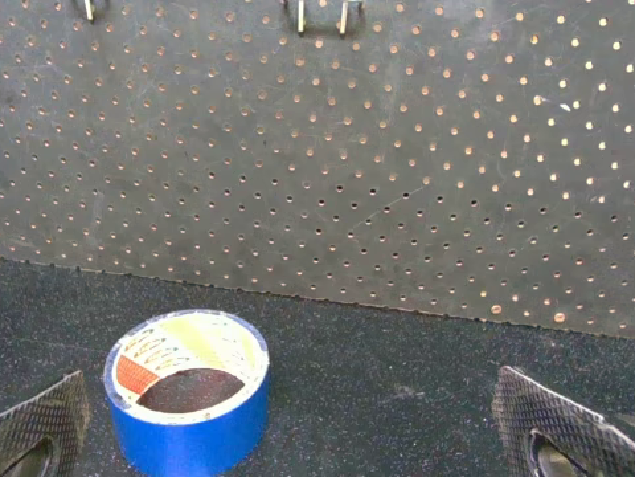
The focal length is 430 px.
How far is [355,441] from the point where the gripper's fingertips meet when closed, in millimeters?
192

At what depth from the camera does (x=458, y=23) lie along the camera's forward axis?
28.7 cm

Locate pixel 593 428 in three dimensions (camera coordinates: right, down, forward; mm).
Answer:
(45, 31, 73)

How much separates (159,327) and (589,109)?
1.050 feet

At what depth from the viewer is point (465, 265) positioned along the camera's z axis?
0.35 metres

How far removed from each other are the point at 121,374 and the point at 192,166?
0.17 m

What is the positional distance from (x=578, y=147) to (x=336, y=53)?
0.593 ft

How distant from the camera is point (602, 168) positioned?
1.036 feet

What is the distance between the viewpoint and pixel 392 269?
1.186 feet

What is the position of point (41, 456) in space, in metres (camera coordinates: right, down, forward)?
(-0.052, 0.041, 0.078)

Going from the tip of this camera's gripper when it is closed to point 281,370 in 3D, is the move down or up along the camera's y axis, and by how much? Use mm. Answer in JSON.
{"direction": "down", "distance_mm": 63}

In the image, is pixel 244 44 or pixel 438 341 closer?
pixel 244 44

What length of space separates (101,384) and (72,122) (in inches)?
8.11

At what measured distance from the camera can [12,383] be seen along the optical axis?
275 mm

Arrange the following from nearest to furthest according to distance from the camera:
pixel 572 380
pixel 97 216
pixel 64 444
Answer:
pixel 64 444 → pixel 572 380 → pixel 97 216

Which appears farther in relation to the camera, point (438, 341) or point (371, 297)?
point (371, 297)

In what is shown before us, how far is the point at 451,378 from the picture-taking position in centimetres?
31.8

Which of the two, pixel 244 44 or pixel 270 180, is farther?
pixel 270 180

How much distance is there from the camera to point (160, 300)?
364 mm

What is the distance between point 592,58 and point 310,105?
185 millimetres

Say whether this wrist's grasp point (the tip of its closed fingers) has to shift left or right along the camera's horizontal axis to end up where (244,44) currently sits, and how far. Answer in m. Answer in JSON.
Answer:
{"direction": "left", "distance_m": 0.047}

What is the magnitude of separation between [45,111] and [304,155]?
212 millimetres

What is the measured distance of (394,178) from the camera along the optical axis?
33.1cm

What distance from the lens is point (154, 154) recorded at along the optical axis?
1.119 ft

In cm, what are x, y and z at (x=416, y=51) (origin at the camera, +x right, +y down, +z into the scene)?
(6.6, -12.6, 29.5)

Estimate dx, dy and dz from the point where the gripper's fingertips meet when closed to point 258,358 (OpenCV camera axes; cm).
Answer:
(-2.9, 3.9, 15.3)

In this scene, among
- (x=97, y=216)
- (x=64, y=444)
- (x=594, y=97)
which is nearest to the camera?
(x=64, y=444)
